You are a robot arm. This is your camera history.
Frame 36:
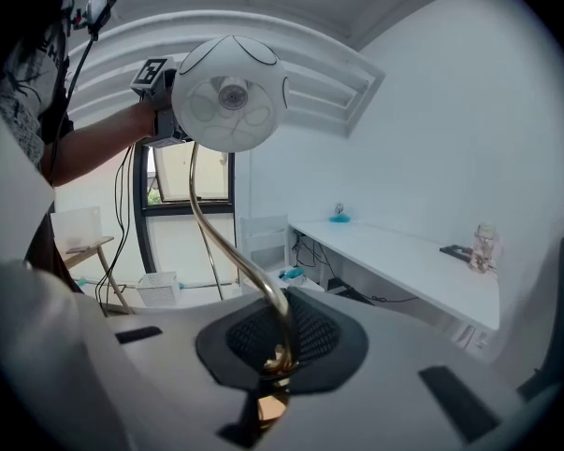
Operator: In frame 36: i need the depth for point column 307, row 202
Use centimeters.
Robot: 117.1 cm
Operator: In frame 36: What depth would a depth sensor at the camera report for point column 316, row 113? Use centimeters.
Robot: 104.3 cm
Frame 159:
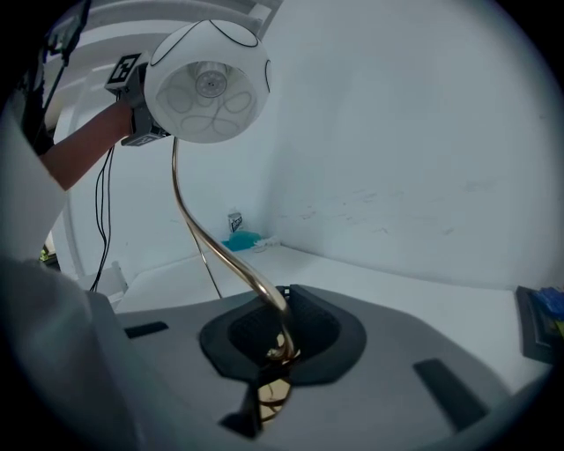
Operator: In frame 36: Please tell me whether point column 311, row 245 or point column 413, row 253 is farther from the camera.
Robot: Point column 311, row 245
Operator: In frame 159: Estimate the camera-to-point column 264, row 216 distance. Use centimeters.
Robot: 58.9 cm
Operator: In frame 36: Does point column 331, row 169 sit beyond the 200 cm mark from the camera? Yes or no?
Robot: No
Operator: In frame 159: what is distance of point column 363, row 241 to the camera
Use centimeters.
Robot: 29.1 cm
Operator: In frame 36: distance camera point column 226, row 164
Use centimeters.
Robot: 130.4 cm
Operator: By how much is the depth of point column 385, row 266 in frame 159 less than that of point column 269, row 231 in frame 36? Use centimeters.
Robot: 73.6 cm
